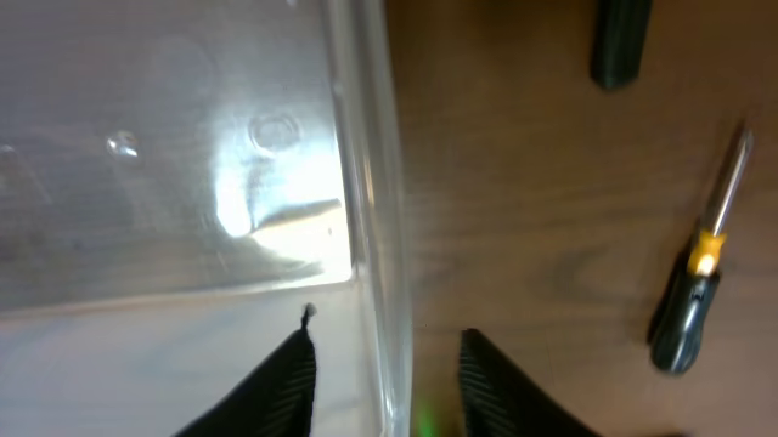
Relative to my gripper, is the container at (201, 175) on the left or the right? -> left
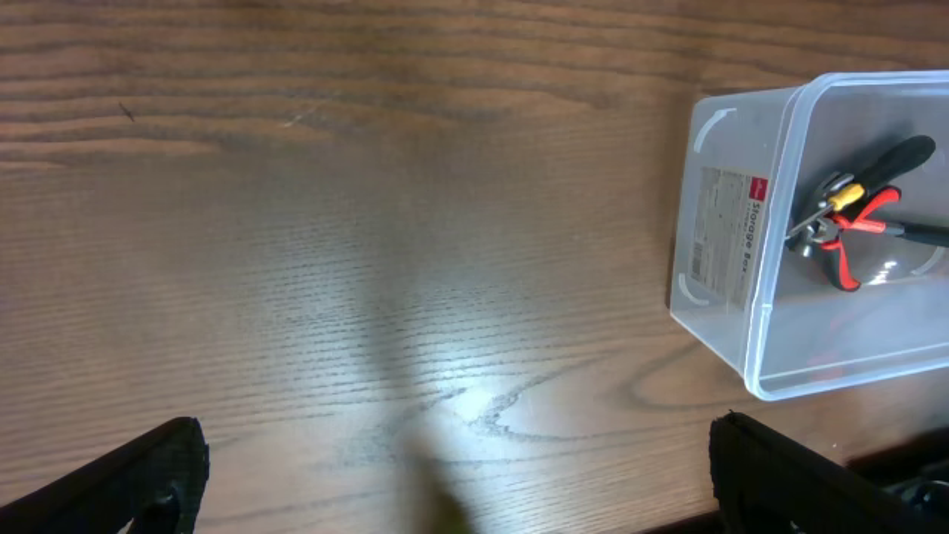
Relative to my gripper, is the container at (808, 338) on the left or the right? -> right
